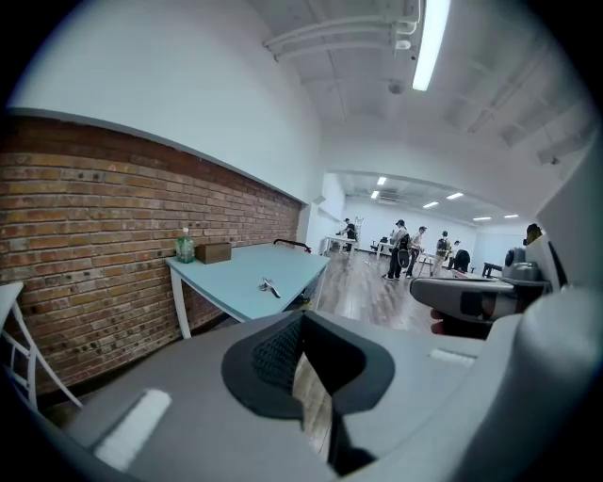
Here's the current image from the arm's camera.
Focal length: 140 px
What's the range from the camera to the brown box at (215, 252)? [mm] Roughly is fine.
780
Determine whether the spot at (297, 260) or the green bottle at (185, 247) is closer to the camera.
green bottle at (185, 247)
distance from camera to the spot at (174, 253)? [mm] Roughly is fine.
730
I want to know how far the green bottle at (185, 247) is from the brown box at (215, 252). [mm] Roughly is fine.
178
